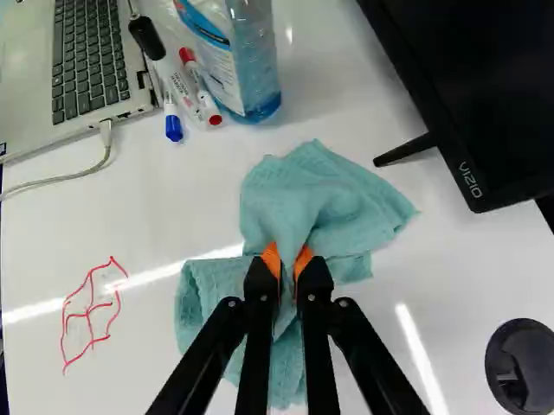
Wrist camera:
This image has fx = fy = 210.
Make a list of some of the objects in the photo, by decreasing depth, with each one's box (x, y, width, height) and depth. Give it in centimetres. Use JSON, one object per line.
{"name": "white cable", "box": [0, 119, 113, 82], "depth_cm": 24.4}
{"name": "whiteboard marker", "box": [179, 48, 43, 78], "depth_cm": 24.1}
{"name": "whiteboard marker", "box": [164, 91, 20, 52], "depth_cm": 23.8}
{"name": "clear plastic bottle", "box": [175, 0, 106, 124], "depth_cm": 15.9}
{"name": "black monitor", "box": [358, 0, 196, 212], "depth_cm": 14.6}

